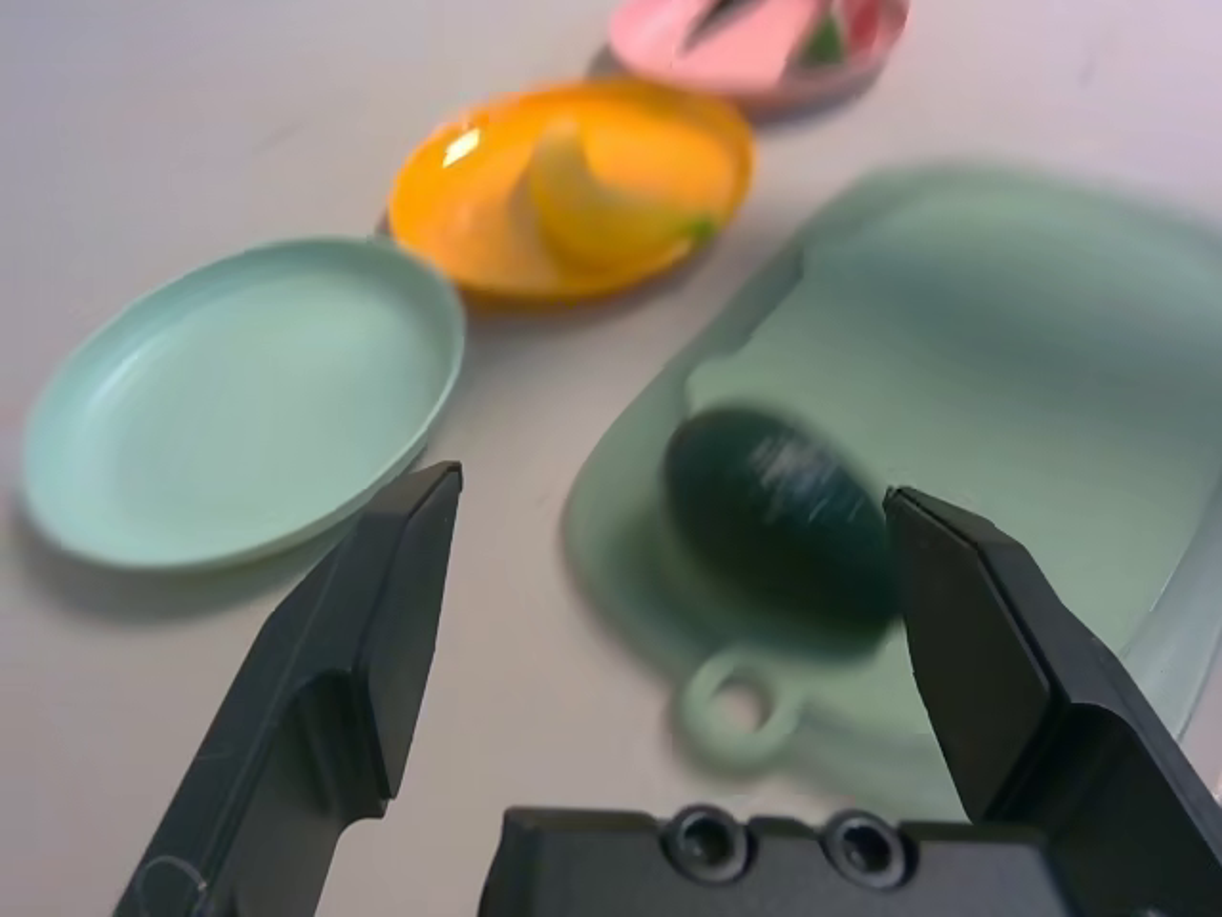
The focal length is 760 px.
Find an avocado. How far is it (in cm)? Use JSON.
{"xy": [766, 507], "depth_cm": 22.2}
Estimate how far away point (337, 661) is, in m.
0.08
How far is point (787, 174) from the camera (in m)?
0.41
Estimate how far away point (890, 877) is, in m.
0.06
